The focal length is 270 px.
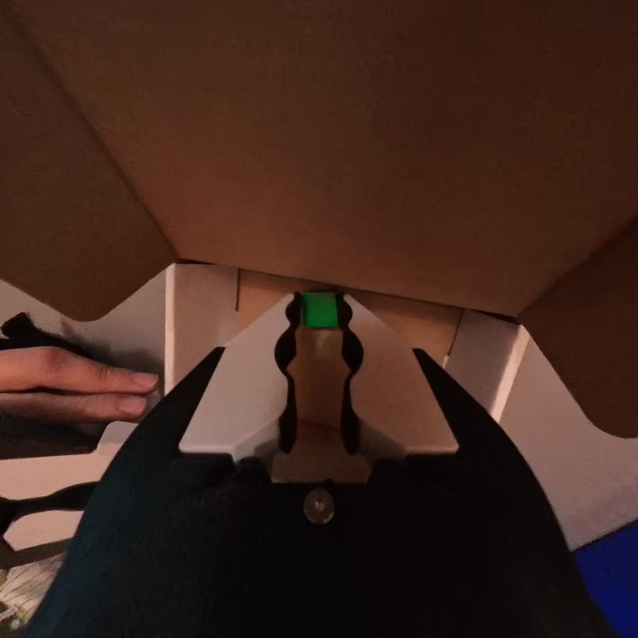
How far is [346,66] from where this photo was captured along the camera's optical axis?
0.166ft

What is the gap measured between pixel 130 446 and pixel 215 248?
8.1 centimetres

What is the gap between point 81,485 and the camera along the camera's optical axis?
130 millimetres

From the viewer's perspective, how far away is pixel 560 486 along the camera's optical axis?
0.564 feet

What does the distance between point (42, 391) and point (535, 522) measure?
0.20m

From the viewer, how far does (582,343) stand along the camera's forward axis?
0.266 ft

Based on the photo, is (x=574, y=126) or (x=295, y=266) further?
(x=295, y=266)

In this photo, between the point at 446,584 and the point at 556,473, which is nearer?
the point at 446,584

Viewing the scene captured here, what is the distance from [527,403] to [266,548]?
7.26 inches

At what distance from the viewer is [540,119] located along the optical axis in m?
0.05

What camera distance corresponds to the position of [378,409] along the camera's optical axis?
0.07m

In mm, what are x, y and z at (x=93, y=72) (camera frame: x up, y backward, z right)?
(58, -63, -53)

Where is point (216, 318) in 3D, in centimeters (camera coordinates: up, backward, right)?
(0.0, -16.7, -6.4)

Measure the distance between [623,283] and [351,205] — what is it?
0.245 ft

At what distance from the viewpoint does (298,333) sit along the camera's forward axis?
7.06 inches

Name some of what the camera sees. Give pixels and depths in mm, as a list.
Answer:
- green cube (318,309): 152 mm

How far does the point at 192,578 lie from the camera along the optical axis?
0.04 metres

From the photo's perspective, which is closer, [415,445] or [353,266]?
[415,445]
